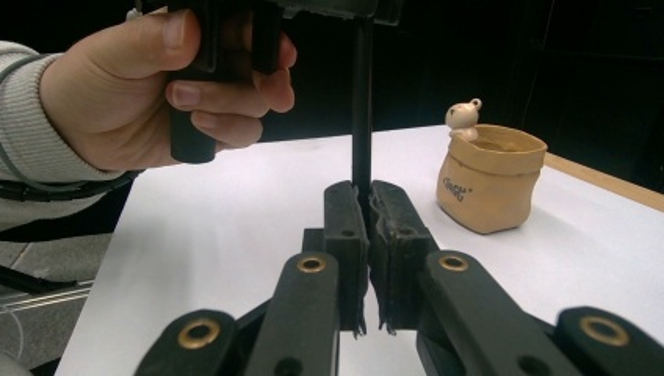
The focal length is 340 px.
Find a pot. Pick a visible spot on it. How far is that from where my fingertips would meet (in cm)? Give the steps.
Where the fingertips would meet: pixel (358, 207), depth: about 11.2 cm
Pot: pixel (489, 182), depth: about 27.6 cm
Forward = object depth - fingertip depth = 27.6 - 11.2 = 16.4 cm
Right of the fingertips: about 11.9 cm
Down from the fingertips: about -1.1 cm
Distance = sqrt(forward^2 + right^2 + down^2) = sqrt(16.4^2 + 11.9^2 + (-1.1)^2) = 20.3 cm
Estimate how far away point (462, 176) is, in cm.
29.2
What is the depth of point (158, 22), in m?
0.136
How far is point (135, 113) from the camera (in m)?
0.182
